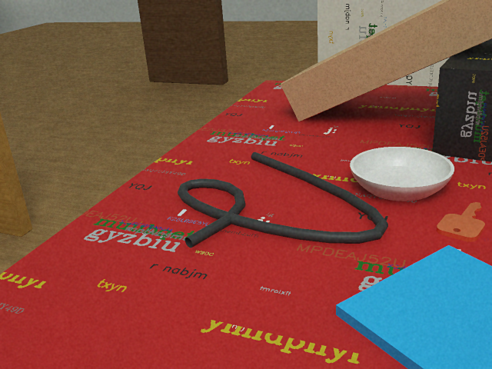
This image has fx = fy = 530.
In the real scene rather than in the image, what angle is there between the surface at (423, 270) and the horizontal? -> 0 deg
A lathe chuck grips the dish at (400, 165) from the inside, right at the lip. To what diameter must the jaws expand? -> 0.06 metres
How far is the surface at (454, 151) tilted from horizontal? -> 90 deg
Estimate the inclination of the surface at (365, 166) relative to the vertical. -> 37 deg
